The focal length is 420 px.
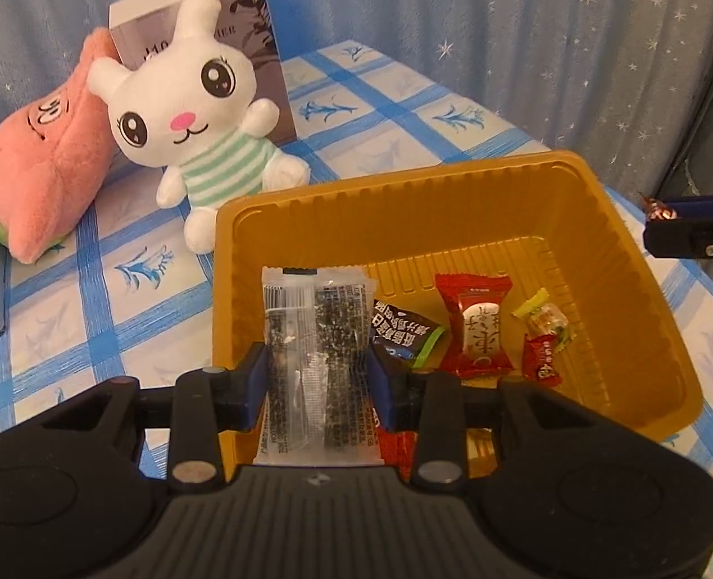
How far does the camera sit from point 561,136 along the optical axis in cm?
88.4

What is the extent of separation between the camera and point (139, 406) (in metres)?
0.082

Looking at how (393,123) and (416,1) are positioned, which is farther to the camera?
(416,1)

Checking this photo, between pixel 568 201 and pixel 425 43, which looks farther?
pixel 425 43

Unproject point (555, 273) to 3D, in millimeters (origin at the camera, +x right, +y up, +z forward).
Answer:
(156, 10, 302)

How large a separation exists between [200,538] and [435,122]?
433 mm

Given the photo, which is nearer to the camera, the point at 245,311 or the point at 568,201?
the point at 245,311

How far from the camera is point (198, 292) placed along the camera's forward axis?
1.029 feet

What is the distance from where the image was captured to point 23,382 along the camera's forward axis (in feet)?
0.881

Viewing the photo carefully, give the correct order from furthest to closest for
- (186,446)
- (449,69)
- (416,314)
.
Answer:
(449,69) > (416,314) > (186,446)

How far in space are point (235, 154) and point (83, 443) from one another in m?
0.270

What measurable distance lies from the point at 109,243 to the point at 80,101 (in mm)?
140

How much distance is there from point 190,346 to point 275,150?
16.6 centimetres

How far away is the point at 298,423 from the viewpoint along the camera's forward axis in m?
0.141

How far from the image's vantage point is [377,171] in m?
0.376

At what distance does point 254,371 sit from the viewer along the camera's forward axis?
0.115 metres

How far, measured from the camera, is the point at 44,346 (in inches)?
11.34

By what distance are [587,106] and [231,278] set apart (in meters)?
0.976

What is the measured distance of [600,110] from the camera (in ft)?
2.915

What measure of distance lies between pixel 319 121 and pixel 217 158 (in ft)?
0.576

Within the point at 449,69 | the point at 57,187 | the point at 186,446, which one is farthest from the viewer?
the point at 449,69

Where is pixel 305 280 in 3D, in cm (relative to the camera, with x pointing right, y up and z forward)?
(-1.9, 0.3, 15.8)

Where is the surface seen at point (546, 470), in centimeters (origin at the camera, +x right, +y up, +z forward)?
(3.3, -3.1, 6.1)
